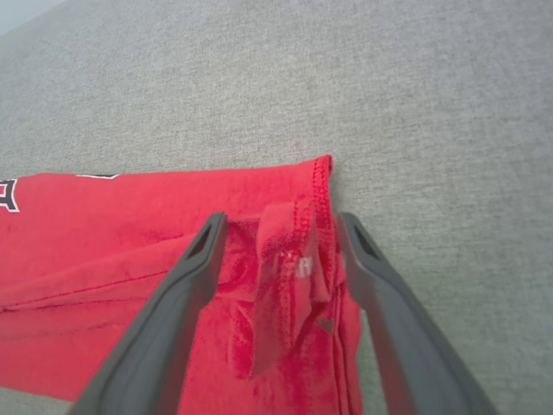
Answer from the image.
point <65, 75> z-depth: 25.5 cm.
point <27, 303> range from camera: 15.8 cm.
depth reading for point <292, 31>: 17.8 cm.
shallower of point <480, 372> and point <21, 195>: Point <480, 372>.
